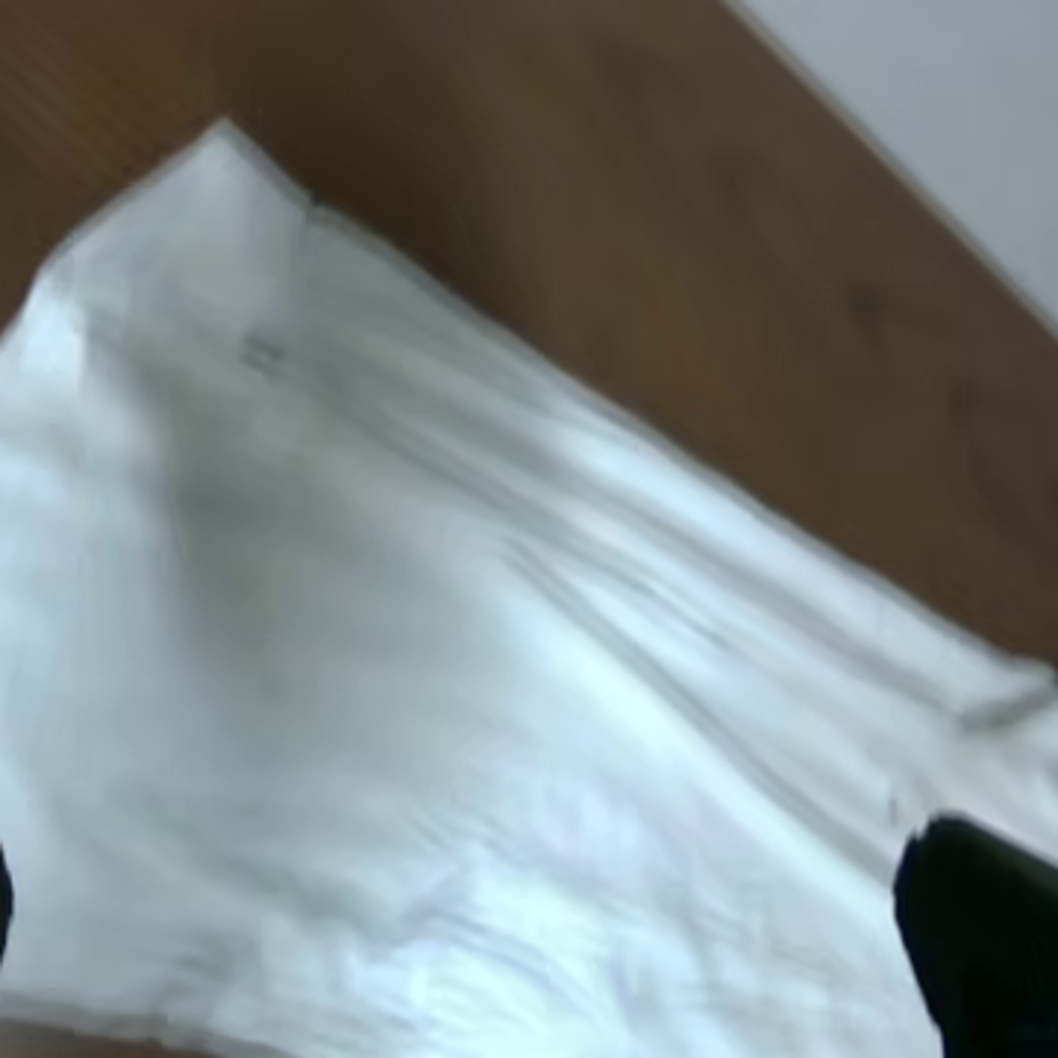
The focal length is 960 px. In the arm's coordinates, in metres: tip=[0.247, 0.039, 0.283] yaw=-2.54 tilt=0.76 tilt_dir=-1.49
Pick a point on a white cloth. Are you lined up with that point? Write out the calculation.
White cloth: pixel (454, 745)
Where the gripper would land if lowered straight down: (115, 748)
Gap right in the picture ≈ 0.139 m
Gap up in the picture ≈ 0.001 m
Picture right, in the arm's axes = (cos(yaw), sin(yaw)) = (cos(-2.54), sin(-2.54)) = (-0.824, -0.566)
Picture up, in the arm's axes = (-sin(yaw), cos(yaw)) = (0.566, -0.824)
Move = gap right × picture right + gap up × picture up = 0.139 × (-0.824, -0.566) + 0.001 × (0.566, -0.824) = (-0.114, -0.079) m
Goal = tip + move = (0.247, 0.039) + (-0.114, -0.079) = (0.133, -0.040) m
Distance to move = √((-0.114)² + (-0.079)²) = 0.139 m
Lined up (within 0.02 m)? 0.139 ≥ 0.02, so no
